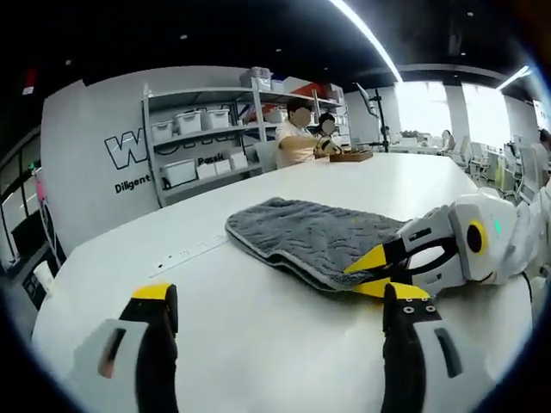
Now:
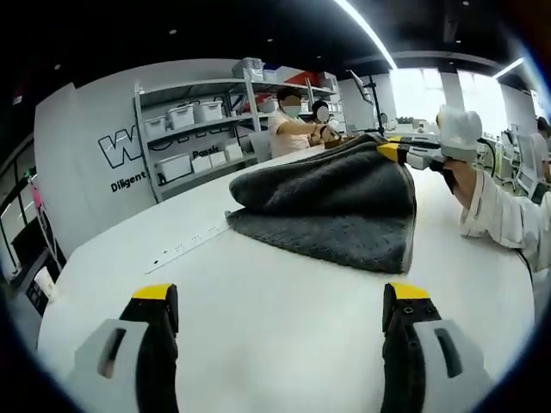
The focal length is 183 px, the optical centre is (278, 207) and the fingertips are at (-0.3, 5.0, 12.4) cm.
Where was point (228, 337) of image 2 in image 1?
[230, 342]
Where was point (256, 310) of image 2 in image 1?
[257, 317]
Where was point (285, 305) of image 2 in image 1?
[285, 314]
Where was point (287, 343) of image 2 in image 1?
[287, 350]
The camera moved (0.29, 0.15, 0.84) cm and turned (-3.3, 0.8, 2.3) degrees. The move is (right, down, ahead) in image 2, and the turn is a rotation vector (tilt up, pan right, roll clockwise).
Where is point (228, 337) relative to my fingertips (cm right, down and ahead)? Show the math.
Match in image 1: (230, 342)
Lens distortion: too large to triangulate
Depth ≈ 14.2 cm
Right of the camera ≈ -5.0 cm
Down from the camera ≈ 13.0 cm
Offset = (right, down, depth) - fingertips = (-5.0, 13.0, 14.2) - (-0.3, 5.0, 12.4) = (-4.7, 8.0, 1.8) cm
Would closing now pinch that exact spot? no
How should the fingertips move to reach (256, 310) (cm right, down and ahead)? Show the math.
Match in image 1: (257, 317)
Lens distortion: too large to triangulate
Depth ≈ 17.3 cm
Right of the camera ≈ -2.4 cm
Down from the camera ≈ 11.1 cm
Offset = (right, down, depth) - fingertips = (-2.4, 11.1, 17.3) - (-0.3, 5.0, 12.4) = (-2.1, 6.1, 4.9) cm
Would closing now pinch that exact spot? no
